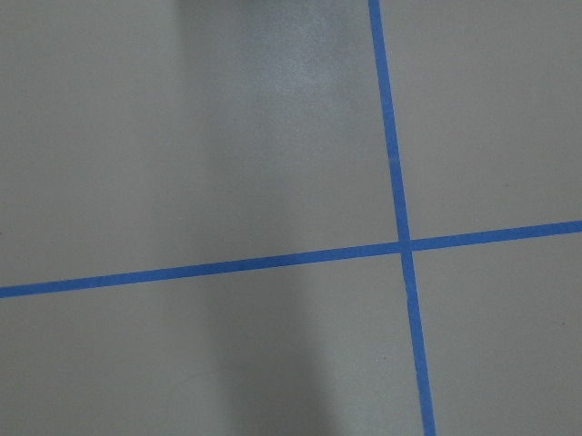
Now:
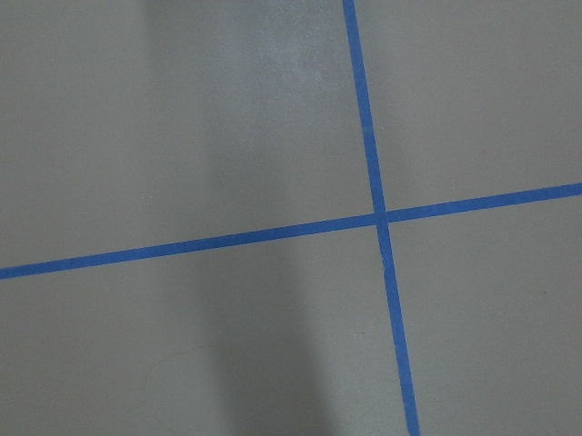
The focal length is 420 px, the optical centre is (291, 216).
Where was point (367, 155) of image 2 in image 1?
[393, 185]
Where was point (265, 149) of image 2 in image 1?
[294, 175]
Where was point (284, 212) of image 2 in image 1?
[310, 237]
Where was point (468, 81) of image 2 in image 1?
[493, 116]
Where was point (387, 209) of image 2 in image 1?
[412, 238]
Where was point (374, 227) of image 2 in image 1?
[398, 255]
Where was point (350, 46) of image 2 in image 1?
[379, 78]
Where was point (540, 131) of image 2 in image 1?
[562, 166]
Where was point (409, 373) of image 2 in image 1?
[430, 400]
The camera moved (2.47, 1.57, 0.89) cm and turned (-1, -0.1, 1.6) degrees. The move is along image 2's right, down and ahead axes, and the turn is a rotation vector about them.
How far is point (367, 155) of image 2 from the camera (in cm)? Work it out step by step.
Match in image 1: (393, 185)
Lens distortion: small
Without the rotation = (393, 185) rotated by (1, 0.1, -1.6) degrees = (393, 175)
Parallax in x = 393 − 367 = 26 px
Pixels from centre = 393 − 291 = 102 px
Depth = (focal length × move right − pixels from centre × move ahead) / parallax = (420 × 2.47 − 102 × 0.89) / 26 = (1037.4 − 90.78) / 26 = 946.62 / 26 = 36.4 cm
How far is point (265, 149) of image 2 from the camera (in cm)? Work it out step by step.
Match in image 1: (294, 175)
Lens distortion: small
Without the rotation = (294, 175) rotated by (1, 0.1, -1.6) degrees = (293, 168)
Parallax in x = 293 − 265 = 28 px
Pixels from centre = 293 − 291 = 2 px
Depth = (focal length × move right − pixels from centre × move ahead) / parallax = (420 × 2.47 − 2 × 0.89) / 28 = (1037.4 − 1.78) / 28 = 1035.62 / 28 = 37.0 cm
